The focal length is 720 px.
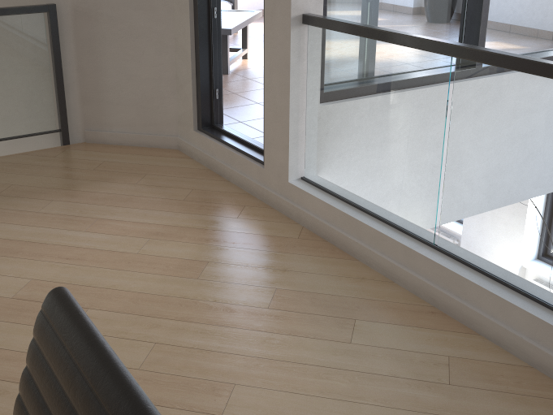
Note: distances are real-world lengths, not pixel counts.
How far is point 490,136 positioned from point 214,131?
7.59 ft

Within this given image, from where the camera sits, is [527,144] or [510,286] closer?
[527,144]

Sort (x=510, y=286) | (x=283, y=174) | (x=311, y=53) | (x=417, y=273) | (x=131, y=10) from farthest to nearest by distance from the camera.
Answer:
(x=131, y=10)
(x=283, y=174)
(x=311, y=53)
(x=417, y=273)
(x=510, y=286)

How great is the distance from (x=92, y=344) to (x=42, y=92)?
13.9 feet

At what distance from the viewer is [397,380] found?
8.73ft

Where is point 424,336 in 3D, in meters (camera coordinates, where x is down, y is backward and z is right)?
(0.52, -2.93, 0.59)

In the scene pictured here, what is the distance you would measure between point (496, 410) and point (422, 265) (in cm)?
80

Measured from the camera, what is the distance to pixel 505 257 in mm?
2887

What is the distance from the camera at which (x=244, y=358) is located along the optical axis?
277 centimetres

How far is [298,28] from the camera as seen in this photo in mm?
3657

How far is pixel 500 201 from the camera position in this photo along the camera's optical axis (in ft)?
9.35

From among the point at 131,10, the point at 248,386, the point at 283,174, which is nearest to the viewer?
the point at 248,386

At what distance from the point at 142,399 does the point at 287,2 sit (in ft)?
9.65

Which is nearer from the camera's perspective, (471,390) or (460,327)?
(471,390)

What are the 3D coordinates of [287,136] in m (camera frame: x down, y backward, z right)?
(-0.38, -3.86, 0.06)

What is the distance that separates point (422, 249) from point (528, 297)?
52 centimetres

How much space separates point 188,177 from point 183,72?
744mm

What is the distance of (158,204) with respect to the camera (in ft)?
13.7

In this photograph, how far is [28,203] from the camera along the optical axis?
164 inches

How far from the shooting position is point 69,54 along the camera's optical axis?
5.00 m

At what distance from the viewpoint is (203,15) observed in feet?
14.9

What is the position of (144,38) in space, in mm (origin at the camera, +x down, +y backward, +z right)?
(-1152, -4844, -897)

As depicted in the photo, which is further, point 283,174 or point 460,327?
point 283,174
